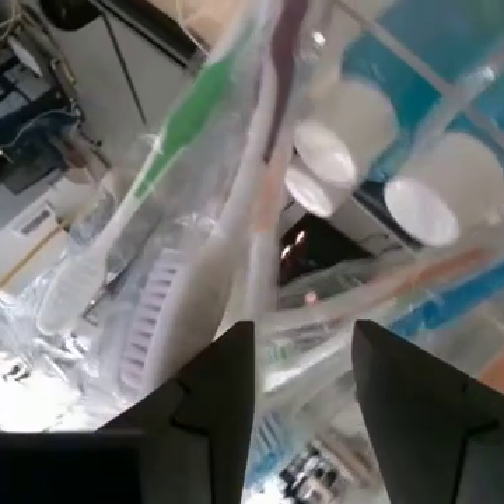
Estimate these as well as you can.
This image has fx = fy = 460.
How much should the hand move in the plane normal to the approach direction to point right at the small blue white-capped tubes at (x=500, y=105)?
5 centimeters right / 5 centimeters up

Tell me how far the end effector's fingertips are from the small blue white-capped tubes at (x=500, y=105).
7 centimeters

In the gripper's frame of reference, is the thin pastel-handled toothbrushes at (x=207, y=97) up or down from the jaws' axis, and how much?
5 centimeters up

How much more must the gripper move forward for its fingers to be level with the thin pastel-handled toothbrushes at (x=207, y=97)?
6 centimeters

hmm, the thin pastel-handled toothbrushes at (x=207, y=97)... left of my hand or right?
left

